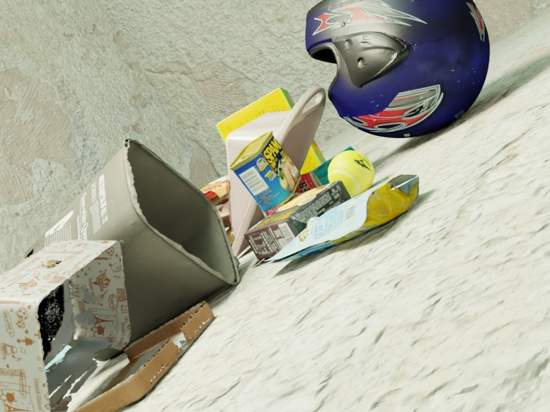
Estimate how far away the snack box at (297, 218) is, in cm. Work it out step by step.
Opposite edges: (252, 249), (342, 183)
Actual span ≈ 15.0 cm
Span in the image = √((342 - 252)² + (249 - 183)²) = 112 px
Focal length ≈ 650 px
Depth = focal length × actual span / span in the image = 650 × 15.0 / 112 = 87.1 cm
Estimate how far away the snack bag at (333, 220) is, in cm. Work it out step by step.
Opposite edges: (262, 261), (418, 181)
Actual span ≈ 18.9 cm
Span in the image = √((418 - 262)² + (261 - 181)²) = 175 px
Depth = focal length × actual span / span in the image = 650 × 18.9 / 175 = 70.2 cm
